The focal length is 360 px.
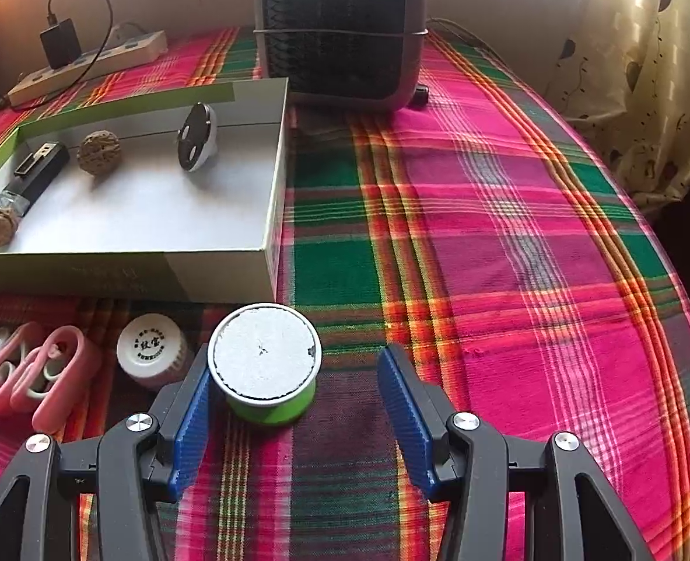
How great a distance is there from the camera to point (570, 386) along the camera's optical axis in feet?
0.425

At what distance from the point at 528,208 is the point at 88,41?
2.032ft

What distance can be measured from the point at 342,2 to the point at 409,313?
18.7cm

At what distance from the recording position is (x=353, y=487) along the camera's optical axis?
10.7 cm

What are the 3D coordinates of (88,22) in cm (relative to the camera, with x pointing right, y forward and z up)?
(-37.7, 33.2, 39.4)

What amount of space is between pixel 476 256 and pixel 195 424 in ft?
0.467

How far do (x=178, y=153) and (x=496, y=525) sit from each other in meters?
0.230

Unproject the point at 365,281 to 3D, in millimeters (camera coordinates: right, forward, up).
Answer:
(9, 157, 0)

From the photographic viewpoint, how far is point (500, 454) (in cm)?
6.9

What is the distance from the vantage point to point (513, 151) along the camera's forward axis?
22.7cm

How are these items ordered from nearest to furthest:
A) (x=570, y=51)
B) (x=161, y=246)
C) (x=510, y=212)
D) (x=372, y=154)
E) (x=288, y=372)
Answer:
(x=288, y=372), (x=161, y=246), (x=510, y=212), (x=372, y=154), (x=570, y=51)

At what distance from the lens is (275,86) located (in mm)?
203

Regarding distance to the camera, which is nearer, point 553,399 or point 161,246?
point 553,399

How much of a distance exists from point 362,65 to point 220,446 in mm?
225

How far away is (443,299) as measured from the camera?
0.153 meters

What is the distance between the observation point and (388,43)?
18.9 centimetres

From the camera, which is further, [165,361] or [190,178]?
[190,178]

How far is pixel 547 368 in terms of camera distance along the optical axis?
135 millimetres

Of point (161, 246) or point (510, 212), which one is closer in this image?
point (161, 246)

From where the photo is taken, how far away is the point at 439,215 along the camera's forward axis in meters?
0.183

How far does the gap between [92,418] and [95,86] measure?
1.283ft

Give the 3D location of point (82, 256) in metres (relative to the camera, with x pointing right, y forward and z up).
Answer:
(-0.105, 0.116, 0.009)

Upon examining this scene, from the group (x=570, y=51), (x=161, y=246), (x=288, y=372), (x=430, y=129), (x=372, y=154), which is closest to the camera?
(x=288, y=372)
